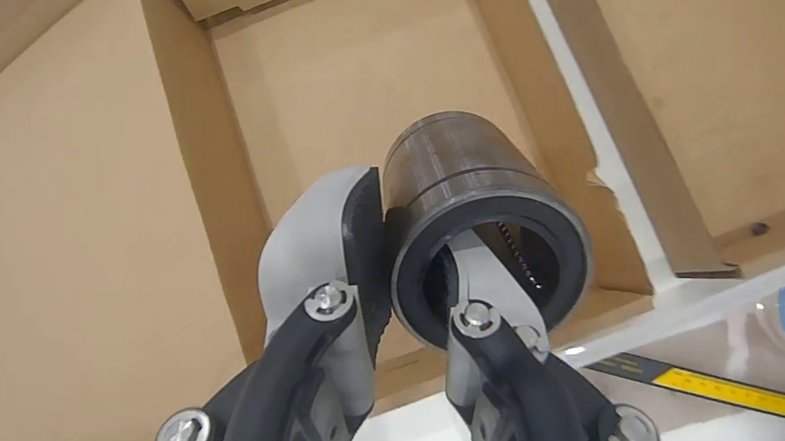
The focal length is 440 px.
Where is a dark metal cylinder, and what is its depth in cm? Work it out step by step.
Position in the image: (454, 174)
Edge pixels: (388, 234), (580, 218)
Apparent size = √((580 − 388)² + (234 − 218)²) = 193 px
True size ≈ 5.3 cm
Distance = focal length × true size / apparent size = 440 × 5.3 / 193 = 12.1 cm
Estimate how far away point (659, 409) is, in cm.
27.4
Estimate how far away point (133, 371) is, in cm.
25.3
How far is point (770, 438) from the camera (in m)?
0.27
